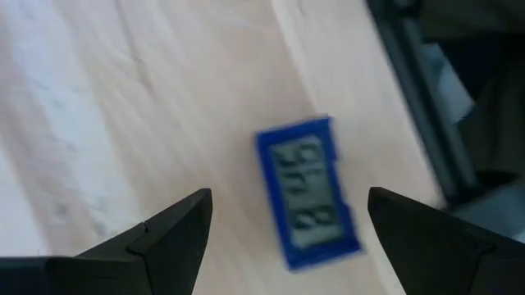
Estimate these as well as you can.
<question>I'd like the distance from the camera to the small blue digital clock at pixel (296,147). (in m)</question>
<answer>0.124 metres</answer>
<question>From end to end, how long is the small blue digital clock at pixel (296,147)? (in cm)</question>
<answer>6.5 centimetres</answer>
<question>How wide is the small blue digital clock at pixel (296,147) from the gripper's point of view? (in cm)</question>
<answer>3.3 centimetres</answer>
